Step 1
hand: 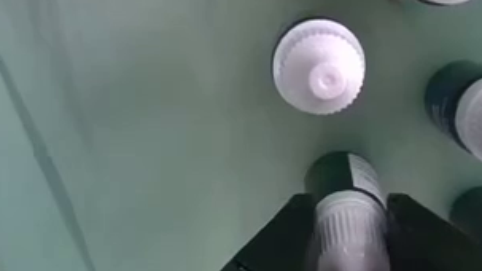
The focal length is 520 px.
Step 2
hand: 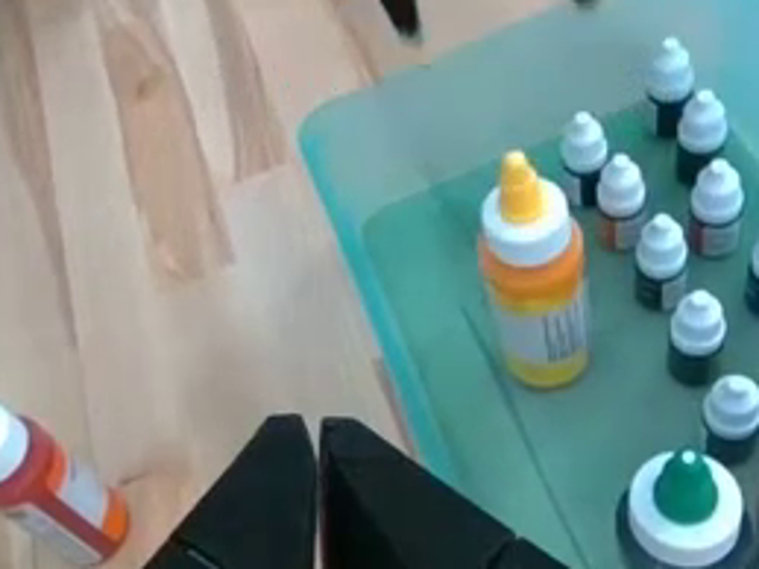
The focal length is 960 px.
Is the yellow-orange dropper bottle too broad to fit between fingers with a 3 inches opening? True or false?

False

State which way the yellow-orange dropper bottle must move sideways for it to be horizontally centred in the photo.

Left

